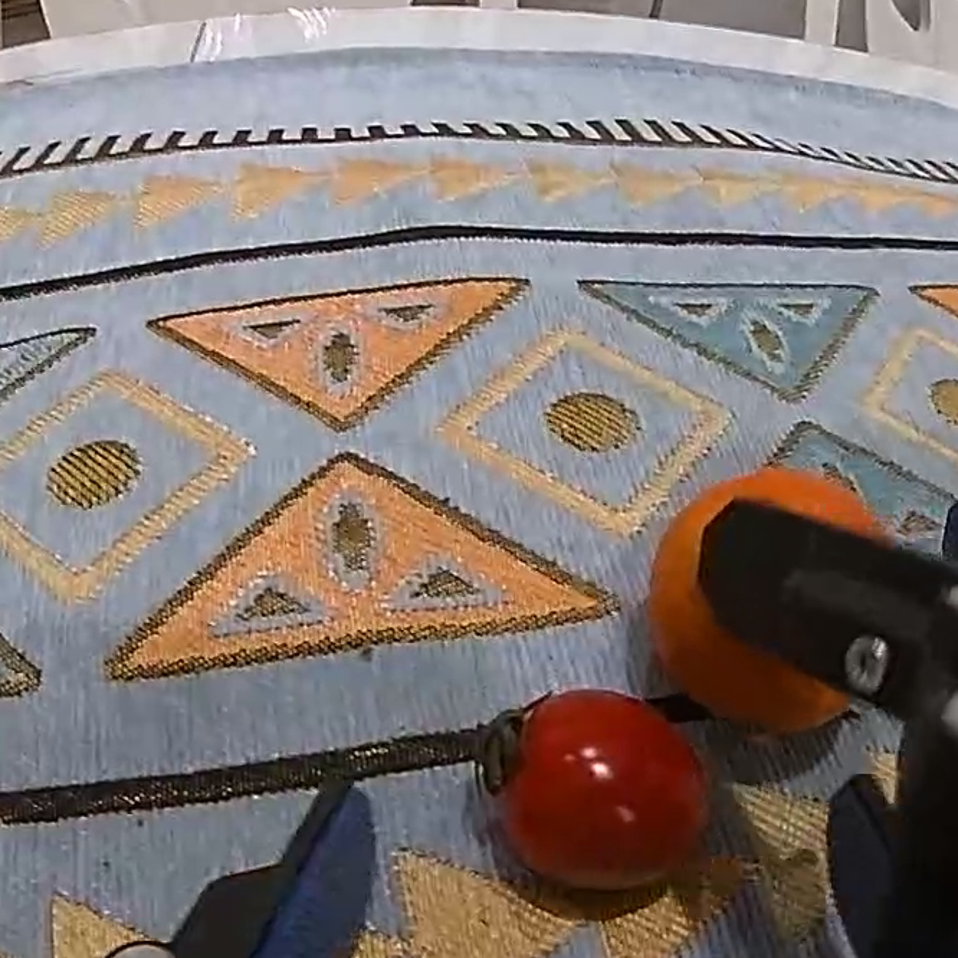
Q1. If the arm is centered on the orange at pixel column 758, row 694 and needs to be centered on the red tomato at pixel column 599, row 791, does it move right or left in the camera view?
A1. Left.

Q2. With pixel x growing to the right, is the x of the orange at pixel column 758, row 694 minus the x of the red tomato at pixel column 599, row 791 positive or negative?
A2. Positive.

